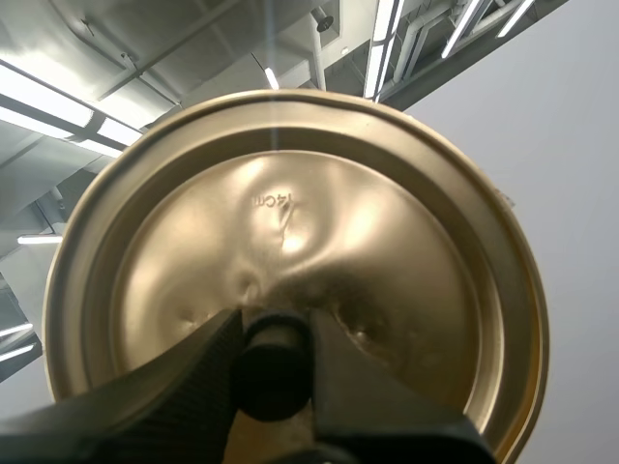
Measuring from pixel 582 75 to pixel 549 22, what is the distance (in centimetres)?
6.6

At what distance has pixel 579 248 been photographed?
37.2cm

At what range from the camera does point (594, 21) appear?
1.269 feet

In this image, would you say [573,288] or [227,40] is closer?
[573,288]

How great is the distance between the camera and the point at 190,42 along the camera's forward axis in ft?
6.125

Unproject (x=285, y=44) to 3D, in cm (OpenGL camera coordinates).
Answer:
(-16.7, 107.4, -221.7)

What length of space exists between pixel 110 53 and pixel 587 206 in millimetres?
2020

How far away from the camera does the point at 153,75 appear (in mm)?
2020

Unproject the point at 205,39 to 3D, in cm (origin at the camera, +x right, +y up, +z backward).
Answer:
(-54.6, 94.5, -188.6)

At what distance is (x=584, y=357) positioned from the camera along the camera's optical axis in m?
0.367

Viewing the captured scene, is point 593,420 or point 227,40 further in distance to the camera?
point 227,40

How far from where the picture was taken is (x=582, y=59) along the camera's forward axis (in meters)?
0.386

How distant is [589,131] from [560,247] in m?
0.121

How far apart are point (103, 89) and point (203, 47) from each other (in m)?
0.594

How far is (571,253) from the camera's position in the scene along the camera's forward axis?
372mm

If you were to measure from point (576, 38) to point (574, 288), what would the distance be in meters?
0.258

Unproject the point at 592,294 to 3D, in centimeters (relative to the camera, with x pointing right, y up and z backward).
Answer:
(27.4, -6.7, -36.8)

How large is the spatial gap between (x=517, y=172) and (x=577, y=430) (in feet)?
0.853

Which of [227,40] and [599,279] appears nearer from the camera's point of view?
[599,279]

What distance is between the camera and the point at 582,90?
38.5cm

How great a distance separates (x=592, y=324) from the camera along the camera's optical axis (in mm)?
367
